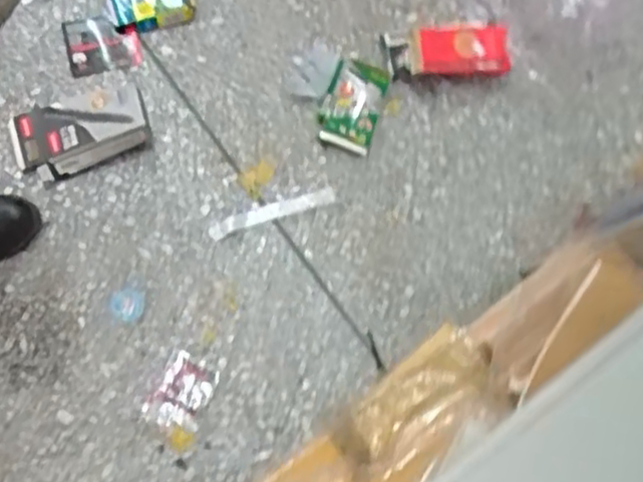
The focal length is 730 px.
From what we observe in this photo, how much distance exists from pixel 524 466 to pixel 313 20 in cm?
83.3

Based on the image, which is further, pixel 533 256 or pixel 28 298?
pixel 533 256

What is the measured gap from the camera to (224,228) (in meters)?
1.041

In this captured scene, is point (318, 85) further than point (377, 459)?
Yes

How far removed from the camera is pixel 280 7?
1130 millimetres

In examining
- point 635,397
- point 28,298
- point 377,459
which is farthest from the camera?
point 28,298

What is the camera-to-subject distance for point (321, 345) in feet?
3.366

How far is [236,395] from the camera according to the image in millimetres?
1000

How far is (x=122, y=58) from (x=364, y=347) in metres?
0.553

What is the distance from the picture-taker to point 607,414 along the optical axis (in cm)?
46.8

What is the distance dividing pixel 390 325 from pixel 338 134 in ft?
0.941

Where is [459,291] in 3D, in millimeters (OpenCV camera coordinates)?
(194, 70, 1050)

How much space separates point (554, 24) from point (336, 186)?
399mm

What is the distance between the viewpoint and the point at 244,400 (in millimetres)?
999

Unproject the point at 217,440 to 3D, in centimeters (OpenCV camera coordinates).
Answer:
(-14.0, 26.6, 98.1)

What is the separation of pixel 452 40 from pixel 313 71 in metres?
0.212

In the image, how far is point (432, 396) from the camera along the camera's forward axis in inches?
30.88

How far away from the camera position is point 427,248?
3.566 feet

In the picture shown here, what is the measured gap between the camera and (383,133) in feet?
3.584

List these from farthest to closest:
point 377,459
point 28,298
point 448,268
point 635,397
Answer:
1. point 448,268
2. point 28,298
3. point 377,459
4. point 635,397

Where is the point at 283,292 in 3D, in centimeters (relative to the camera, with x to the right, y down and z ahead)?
(-5.5, 7.2, 104.1)

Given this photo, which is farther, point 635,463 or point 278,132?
point 278,132

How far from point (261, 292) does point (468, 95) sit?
17.27 inches
